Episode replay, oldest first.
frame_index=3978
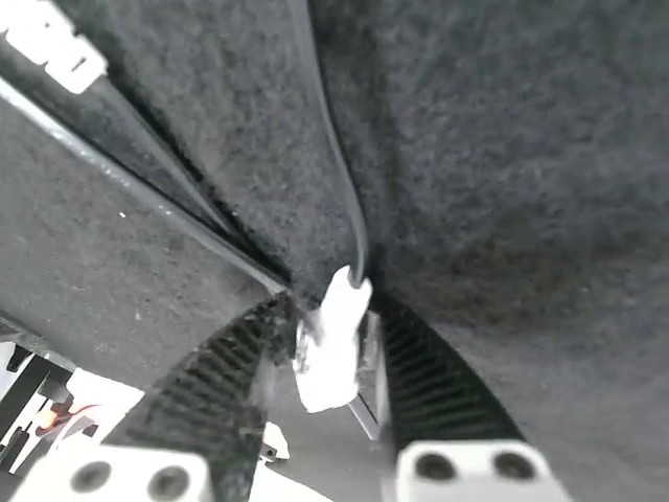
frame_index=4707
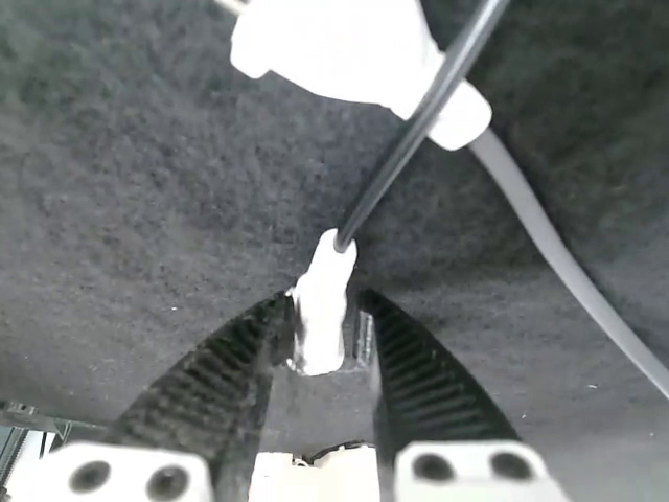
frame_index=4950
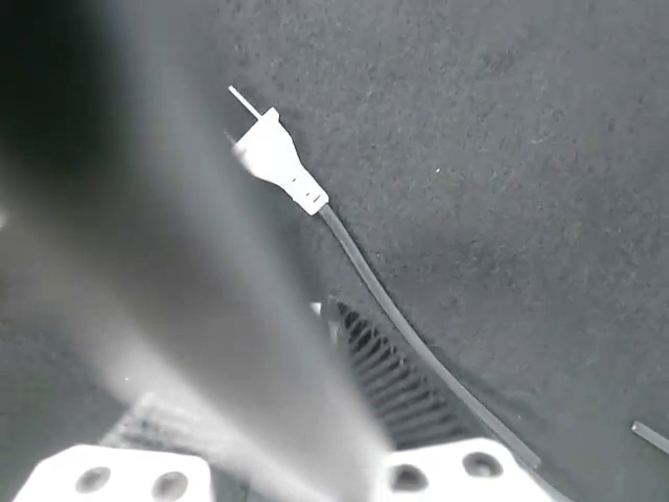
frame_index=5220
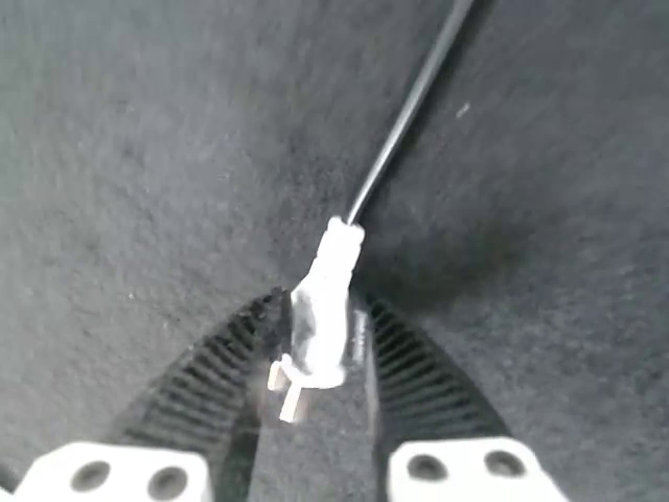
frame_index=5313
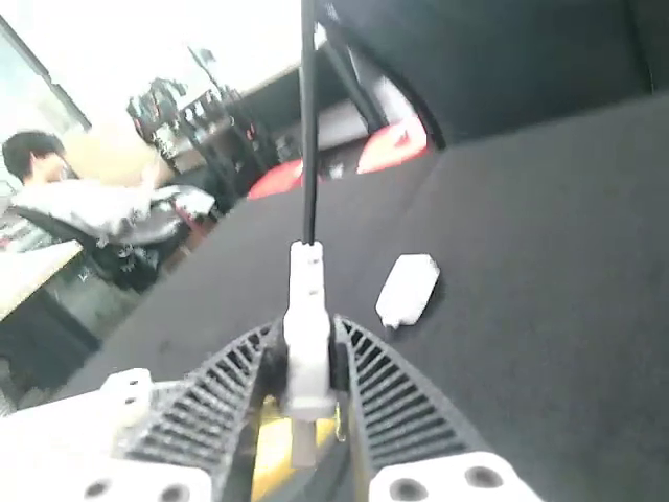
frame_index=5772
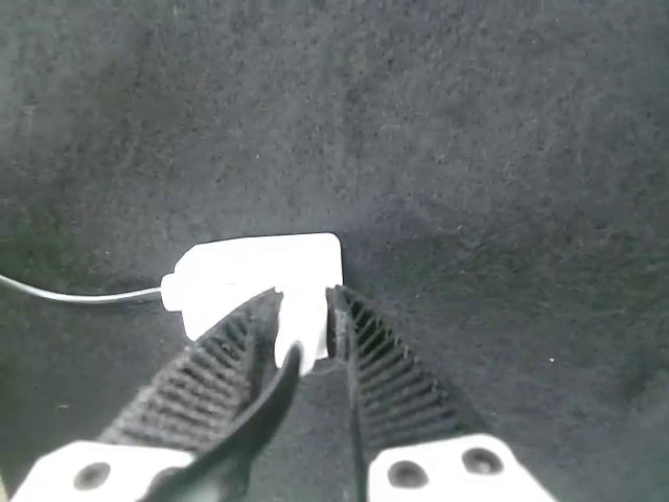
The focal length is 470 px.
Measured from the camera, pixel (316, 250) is 5.5 in away.
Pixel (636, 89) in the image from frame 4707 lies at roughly 3.1 in from the camera.
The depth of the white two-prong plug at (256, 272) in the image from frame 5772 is 5.3 in.
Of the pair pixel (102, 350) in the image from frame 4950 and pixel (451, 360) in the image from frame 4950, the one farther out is pixel (451, 360) in the image from frame 4950.
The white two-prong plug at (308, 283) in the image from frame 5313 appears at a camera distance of 4.9 in.
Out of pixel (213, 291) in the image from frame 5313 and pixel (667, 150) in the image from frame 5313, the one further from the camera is pixel (213, 291) in the image from frame 5313.
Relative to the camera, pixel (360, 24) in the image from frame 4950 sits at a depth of 6.7 in.
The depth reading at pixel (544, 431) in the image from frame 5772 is 6.2 in.
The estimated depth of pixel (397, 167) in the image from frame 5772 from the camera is 5.4 in.
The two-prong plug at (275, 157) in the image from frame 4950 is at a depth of 7.0 in.
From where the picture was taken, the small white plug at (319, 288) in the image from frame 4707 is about 4.5 in away.
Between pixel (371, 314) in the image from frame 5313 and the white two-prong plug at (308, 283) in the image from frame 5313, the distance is 9.2 in.
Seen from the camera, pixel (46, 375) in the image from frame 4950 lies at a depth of 6.5 in.
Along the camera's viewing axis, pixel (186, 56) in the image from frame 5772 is 5.3 in out.
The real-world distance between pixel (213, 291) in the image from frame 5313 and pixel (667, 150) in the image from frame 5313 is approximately 17.5 in.
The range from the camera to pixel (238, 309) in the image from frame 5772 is 4.6 in.
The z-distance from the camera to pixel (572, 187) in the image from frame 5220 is 3.7 in.
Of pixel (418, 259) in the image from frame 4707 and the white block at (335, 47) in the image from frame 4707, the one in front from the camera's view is the white block at (335, 47) in the image from frame 4707.
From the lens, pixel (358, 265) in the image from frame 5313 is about 16.2 in away.
